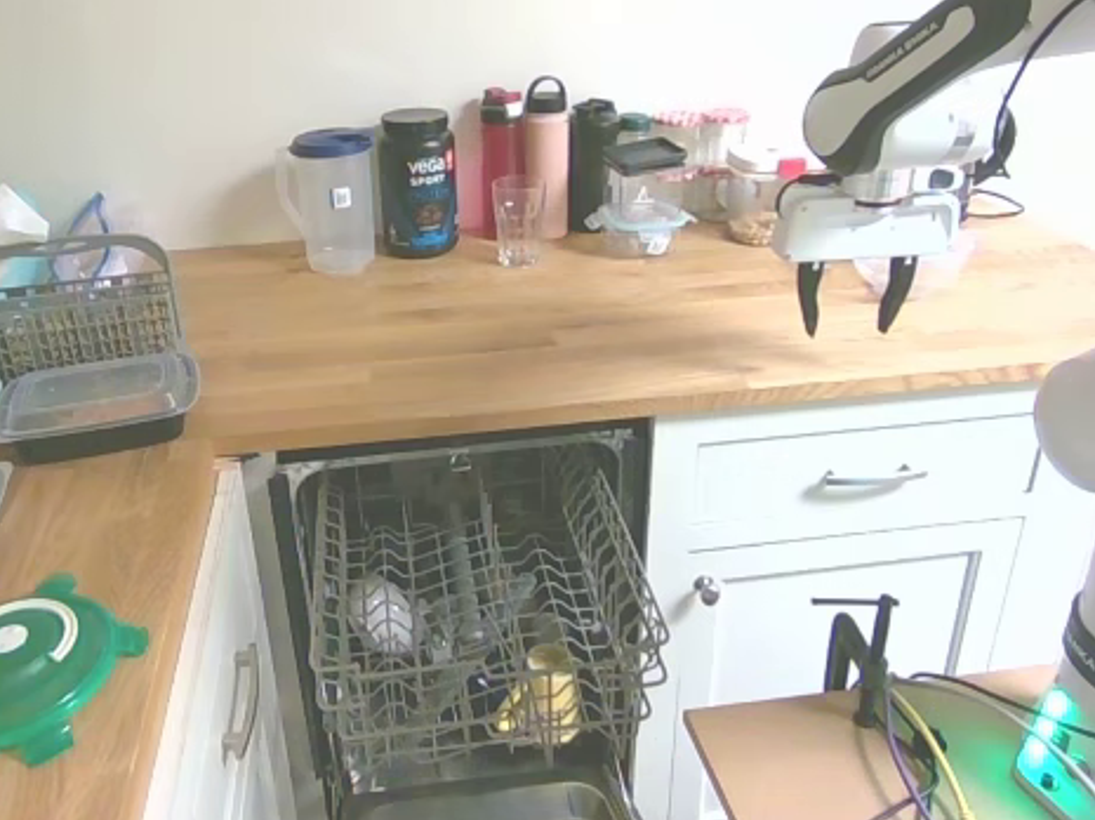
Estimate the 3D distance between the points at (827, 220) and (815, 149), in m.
0.150
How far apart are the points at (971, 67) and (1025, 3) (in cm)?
6.2
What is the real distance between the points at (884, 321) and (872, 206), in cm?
16.1
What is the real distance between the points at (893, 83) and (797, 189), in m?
0.220
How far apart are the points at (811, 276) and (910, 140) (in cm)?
22.8
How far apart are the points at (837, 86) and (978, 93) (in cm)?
12.7
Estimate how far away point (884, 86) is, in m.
0.812
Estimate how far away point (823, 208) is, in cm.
100.5
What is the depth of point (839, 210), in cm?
100.8
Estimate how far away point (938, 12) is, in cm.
75.6
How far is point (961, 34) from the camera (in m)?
0.736
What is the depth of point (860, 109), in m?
0.837
